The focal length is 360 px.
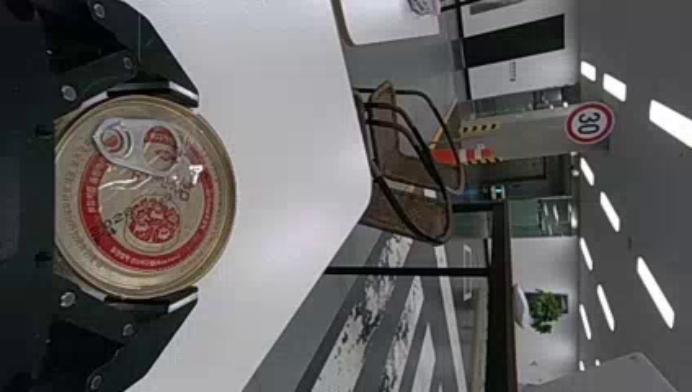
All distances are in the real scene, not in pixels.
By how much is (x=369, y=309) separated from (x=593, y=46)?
690.5 centimetres

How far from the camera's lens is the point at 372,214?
3.977 ft

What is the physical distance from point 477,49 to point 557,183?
3540mm

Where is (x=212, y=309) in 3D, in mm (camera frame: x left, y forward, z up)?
(78, 201, -65)

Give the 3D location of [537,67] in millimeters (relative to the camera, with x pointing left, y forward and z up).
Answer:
(-4073, 7663, 2763)

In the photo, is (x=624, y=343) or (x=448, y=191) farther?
(x=624, y=343)

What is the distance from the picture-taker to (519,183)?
27.227 feet

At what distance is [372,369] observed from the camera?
7.577ft

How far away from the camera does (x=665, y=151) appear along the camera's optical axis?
418.7 centimetres

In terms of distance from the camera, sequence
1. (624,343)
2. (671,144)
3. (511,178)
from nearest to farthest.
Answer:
1. (671,144)
2. (624,343)
3. (511,178)

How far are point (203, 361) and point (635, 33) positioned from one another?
6340 mm

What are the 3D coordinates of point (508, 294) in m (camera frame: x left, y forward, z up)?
(-0.392, 0.878, -0.250)

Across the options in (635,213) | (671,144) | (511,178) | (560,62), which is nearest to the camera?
(671,144)

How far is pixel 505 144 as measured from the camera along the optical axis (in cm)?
588.6

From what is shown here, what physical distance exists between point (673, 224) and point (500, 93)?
15.585ft

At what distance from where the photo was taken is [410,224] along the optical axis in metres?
1.064

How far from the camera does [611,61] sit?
221.11 inches

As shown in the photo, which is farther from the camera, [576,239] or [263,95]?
[576,239]

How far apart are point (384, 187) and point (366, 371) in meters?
1.650

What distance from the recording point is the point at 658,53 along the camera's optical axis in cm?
413.9

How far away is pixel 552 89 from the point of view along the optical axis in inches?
302.52

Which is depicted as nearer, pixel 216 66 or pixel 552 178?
pixel 216 66

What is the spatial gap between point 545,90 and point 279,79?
8.894 metres
